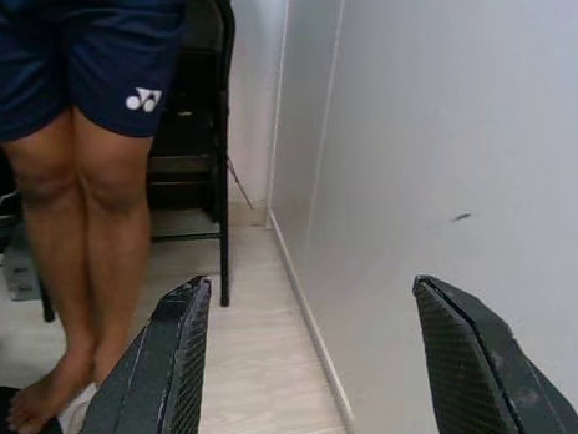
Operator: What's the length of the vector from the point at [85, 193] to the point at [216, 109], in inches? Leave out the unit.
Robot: 15
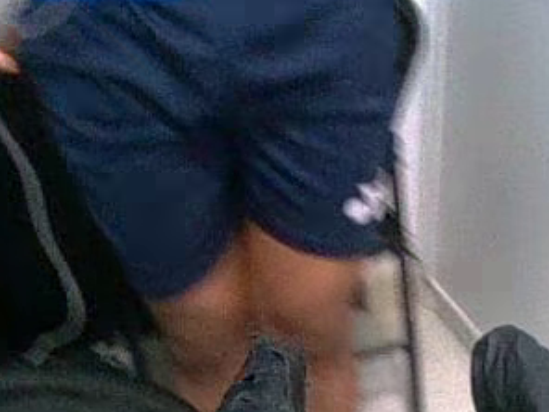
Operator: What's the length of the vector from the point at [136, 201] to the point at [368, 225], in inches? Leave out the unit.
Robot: 8
